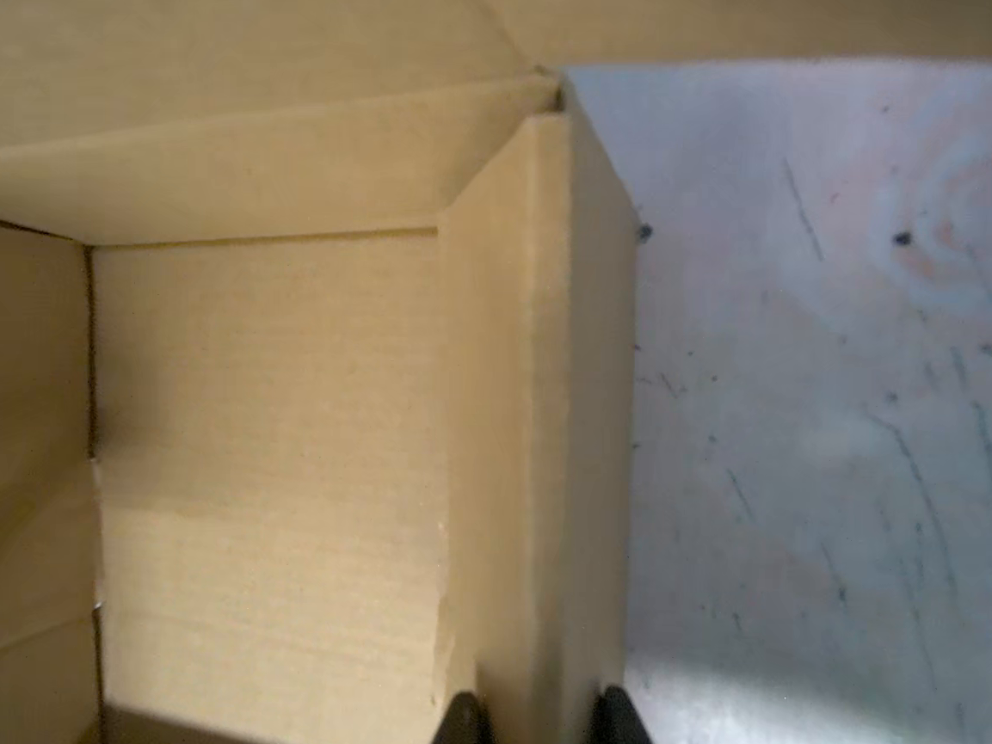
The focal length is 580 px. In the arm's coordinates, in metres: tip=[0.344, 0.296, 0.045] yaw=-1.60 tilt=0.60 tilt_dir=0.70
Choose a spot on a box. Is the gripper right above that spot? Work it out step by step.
Box: at (265, 430)
Spot straight below the gripper: (582, 645)
Gap right in the picture: about -0.081 m
Gap up in the picture: about 0.039 m
Picture right, in the arm's axes = (cos(yaw), sin(yaw)) = (cos(-1.60), sin(-1.60)) = (-0.029, -1.000)
Picture up, in the arm's axes = (-sin(yaw), cos(yaw)) = (1.000, -0.029)
Move = gap right * picture right + gap up * picture up = -0.081 * (-0.029, -1.000) + 0.039 * (1.000, -0.029) = (0.041, 0.080) m
Target = tip + move = (0.344, 0.296) + (0.041, 0.080) = (0.385, 0.376) m
Distance to move = sqrt(0.041^2 + 0.080^2) = 0.090 m
Lined up (within 0.02 m)? 0.090 >= 0.02, so no
